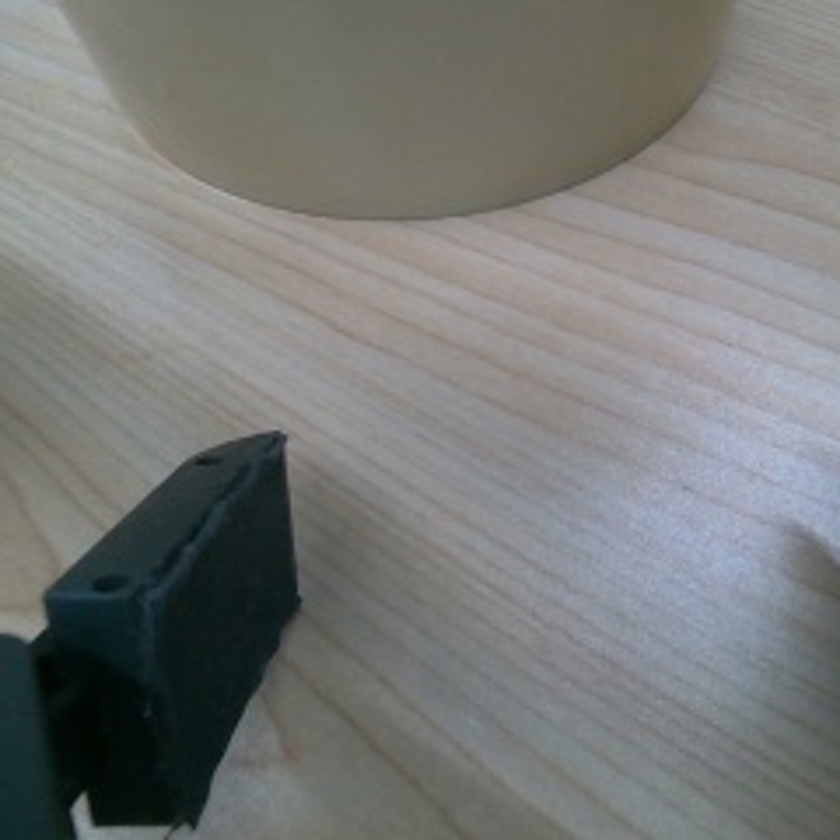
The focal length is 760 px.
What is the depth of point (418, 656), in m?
0.099
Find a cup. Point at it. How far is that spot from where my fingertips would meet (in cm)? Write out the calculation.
Where the fingertips would meet: at (566, 463), depth ≈ 11.2 cm
Cup: at (365, 110), depth ≈ 11.4 cm
Ahead = object depth − fingertip depth = 11.4 − 11.2 = 0.2 cm
Right of the fingertips ≈ -3.0 cm
Down from the fingertips ≈ -5.3 cm
Total distance = √(ahead² + right² + down²) = √(0.2² + (-3.0)² + (-5.3)²) = 6.1 cm
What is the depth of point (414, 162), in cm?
12.4
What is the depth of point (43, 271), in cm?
13.0
